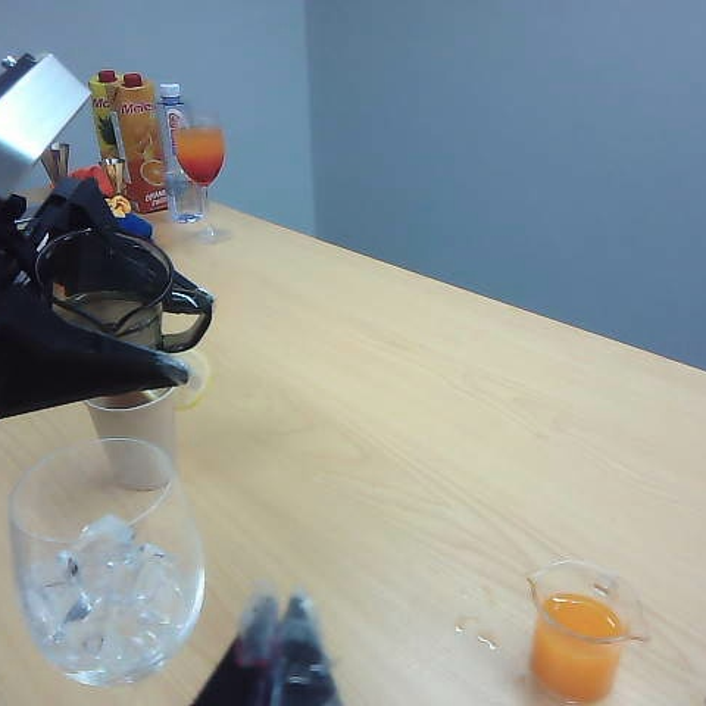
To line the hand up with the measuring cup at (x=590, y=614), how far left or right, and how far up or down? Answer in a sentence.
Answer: The sideways and vertical offset from the gripper's axis to the measuring cup at (x=590, y=614) is 15 centimeters right and 26 centimeters down.
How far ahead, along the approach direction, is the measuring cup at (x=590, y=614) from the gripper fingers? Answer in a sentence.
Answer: The forward offset of the measuring cup at (x=590, y=614) from the gripper's fingertips along the gripper's pointing direction is 20 centimeters.
